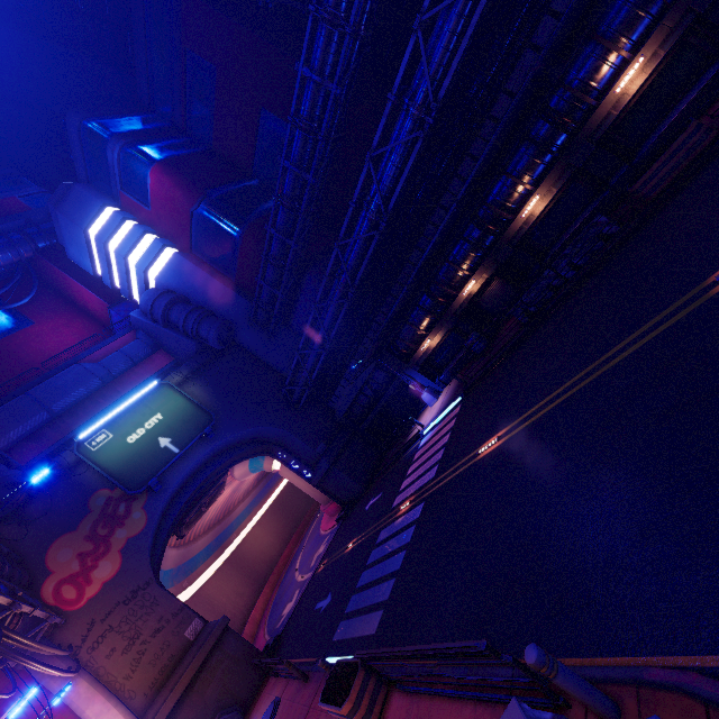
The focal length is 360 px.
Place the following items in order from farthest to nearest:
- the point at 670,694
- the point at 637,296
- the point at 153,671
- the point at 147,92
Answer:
the point at 147,92 > the point at 153,671 > the point at 637,296 > the point at 670,694

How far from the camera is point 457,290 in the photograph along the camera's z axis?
21516 mm

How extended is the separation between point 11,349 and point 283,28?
41.5 meters

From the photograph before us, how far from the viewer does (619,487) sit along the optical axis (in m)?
6.12

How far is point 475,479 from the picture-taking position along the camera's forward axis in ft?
38.2

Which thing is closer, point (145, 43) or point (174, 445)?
point (174, 445)

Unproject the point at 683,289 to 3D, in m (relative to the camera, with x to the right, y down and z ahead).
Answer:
(7.11, -1.54, 7.88)

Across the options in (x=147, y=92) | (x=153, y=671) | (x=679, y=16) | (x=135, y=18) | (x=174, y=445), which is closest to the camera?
(x=679, y=16)

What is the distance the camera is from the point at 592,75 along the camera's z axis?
13.5m

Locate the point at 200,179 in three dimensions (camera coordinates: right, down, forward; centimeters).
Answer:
(-1441, -1635, 3259)

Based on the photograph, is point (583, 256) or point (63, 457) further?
point (63, 457)

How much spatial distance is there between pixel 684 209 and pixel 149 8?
145ft

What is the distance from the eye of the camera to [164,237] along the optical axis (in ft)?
117

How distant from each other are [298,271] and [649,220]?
23.4 m

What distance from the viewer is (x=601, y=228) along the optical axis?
13469 mm

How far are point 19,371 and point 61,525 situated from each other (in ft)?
76.5

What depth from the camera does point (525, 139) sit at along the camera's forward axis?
606 inches

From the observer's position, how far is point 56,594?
65.2 feet

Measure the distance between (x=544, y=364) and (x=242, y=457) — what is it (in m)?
28.0

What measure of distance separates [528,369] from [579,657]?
9822 mm

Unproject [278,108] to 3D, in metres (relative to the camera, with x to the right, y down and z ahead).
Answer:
(-7.08, -21.84, 31.27)

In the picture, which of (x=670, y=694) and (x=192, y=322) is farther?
(x=192, y=322)

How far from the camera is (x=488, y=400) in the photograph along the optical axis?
15453 mm
